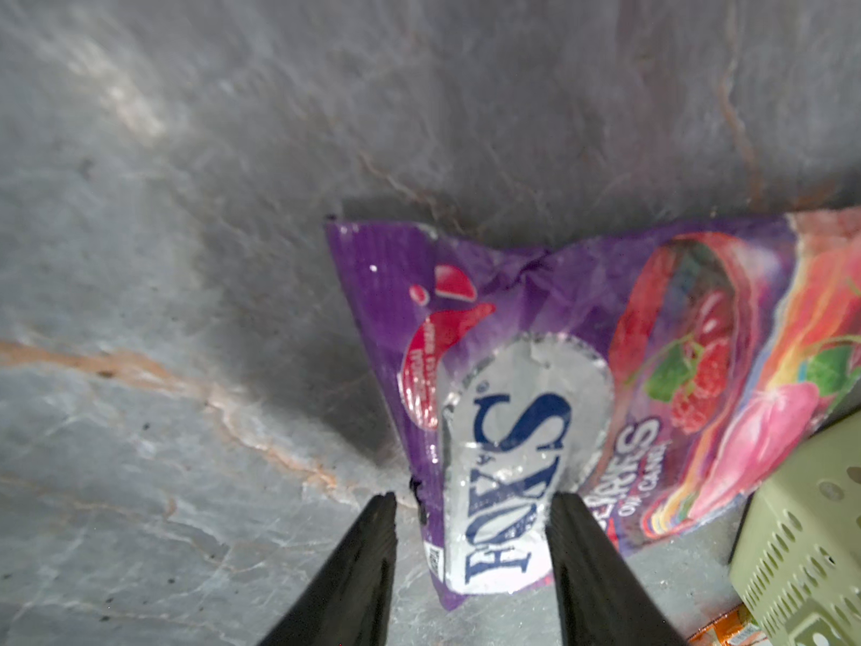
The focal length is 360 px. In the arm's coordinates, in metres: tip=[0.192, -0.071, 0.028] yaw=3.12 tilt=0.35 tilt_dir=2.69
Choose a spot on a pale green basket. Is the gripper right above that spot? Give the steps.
Pale green basket: pixel (855, 563)
Where the gripper would land: (467, 517)
Error right in the image ≈ 0.154 m
Error up in the image ≈ -0.067 m
Image right, in the arm's axes = (cos(yaw), sin(yaw)) = (cos(3.12), sin(3.12)) = (-1.000, 0.022)
Image up, in the arm's axes = (-sin(yaw), cos(yaw)) = (-0.022, -1.000)
Move = error right × image right + error up × image up = 0.154 × (-1.000, 0.022) + (-0.067) × (-0.022, -1.000) = (-0.153, 0.070) m
New position = tip + move = (0.192, -0.071) + (-0.153, 0.070) = (0.039, -0.001) m
Length of the move = √((-0.153)² + 0.070²) = 0.168 m
Lined up (within 0.02 m)? 0.168 ≥ 0.02, so no
